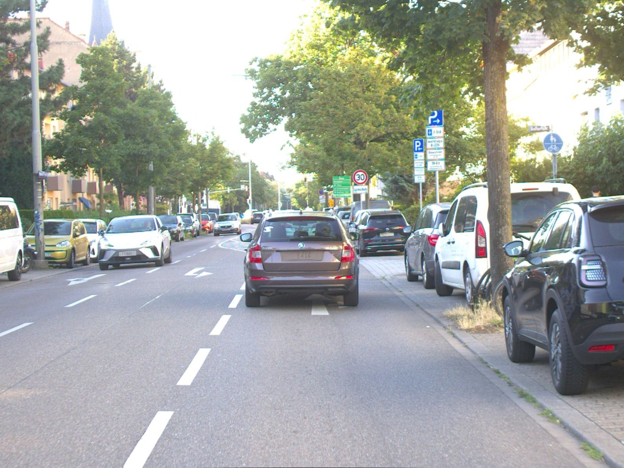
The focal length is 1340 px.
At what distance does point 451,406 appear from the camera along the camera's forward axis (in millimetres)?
10373

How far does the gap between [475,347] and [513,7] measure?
16.1ft

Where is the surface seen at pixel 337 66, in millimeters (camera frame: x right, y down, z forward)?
(1238, -7950, 63816)

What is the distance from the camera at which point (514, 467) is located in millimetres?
7920

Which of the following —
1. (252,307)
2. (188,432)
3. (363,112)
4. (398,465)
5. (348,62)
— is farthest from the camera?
(348,62)

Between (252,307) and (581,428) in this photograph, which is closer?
(581,428)

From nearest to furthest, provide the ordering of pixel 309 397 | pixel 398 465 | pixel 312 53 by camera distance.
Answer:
pixel 398 465 → pixel 309 397 → pixel 312 53

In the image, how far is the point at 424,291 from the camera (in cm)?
2370

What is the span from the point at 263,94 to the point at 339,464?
5352 cm

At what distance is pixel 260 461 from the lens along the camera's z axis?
802 cm

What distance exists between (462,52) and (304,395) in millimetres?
8078

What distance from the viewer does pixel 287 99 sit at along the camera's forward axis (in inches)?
2466

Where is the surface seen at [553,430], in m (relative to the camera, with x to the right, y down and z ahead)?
(1.68, 1.36, 9.31)

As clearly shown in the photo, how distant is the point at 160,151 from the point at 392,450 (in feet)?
173

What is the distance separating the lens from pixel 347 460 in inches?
321

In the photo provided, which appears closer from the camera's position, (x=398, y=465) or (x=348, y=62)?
(x=398, y=465)

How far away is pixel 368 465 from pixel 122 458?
1513 millimetres

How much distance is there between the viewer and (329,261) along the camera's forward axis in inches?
755

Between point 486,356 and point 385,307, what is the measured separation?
6.53m

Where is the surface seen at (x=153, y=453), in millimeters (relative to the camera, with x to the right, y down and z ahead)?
(-986, 1353, 8301)

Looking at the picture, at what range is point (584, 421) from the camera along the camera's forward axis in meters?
9.38

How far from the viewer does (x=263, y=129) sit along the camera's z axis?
63.4m

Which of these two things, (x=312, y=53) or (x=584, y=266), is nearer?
(x=584, y=266)
